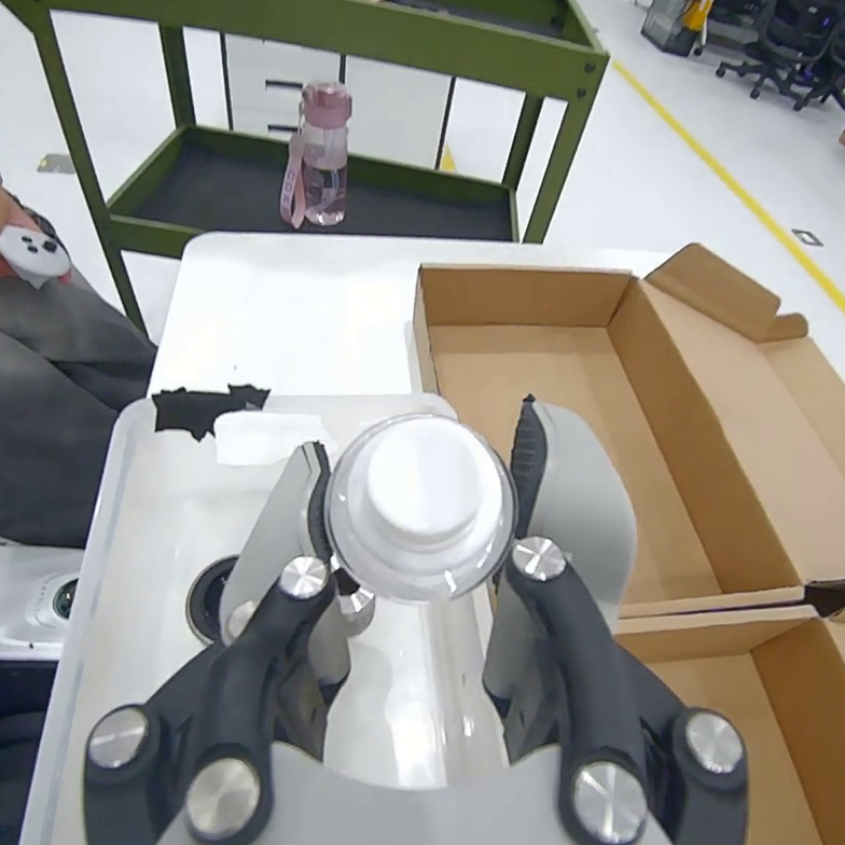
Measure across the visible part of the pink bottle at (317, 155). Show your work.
Actual span: about 9.6 cm
Opposite edges: (288, 154), (347, 157)
Span in the image = sqrt((347 - 288)^2 + (157 - 154)^2) = 59 px
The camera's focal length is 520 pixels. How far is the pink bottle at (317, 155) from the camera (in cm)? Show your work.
Distance = focal length * actual span / span in the image = 520 * 9.6 / 59 = 84.6 cm
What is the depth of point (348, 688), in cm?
31.5
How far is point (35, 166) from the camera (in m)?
1.599
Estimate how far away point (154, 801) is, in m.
0.063
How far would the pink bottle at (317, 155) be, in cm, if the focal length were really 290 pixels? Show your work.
Distance = focal length * actual span / span in the image = 290 * 9.6 / 59 = 47.2 cm
